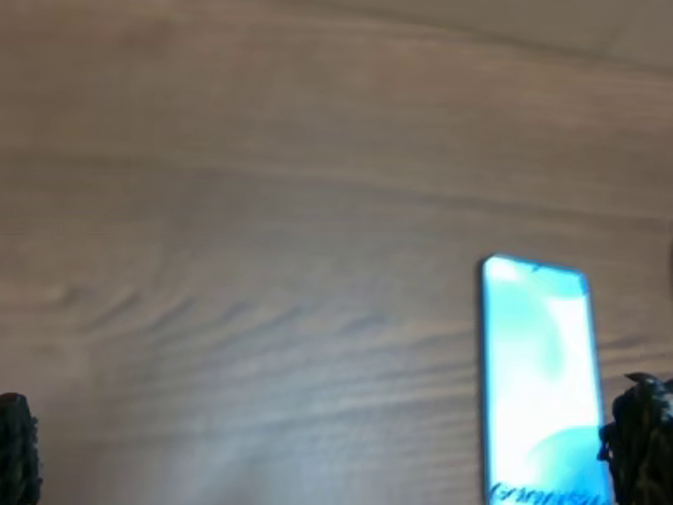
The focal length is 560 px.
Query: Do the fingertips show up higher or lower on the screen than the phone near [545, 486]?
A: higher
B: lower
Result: A
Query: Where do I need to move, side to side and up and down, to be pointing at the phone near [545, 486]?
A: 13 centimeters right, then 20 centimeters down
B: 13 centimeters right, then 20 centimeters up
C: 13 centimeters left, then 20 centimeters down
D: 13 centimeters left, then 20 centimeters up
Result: A
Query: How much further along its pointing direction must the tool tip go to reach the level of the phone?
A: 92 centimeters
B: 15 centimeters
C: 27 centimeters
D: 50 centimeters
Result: B
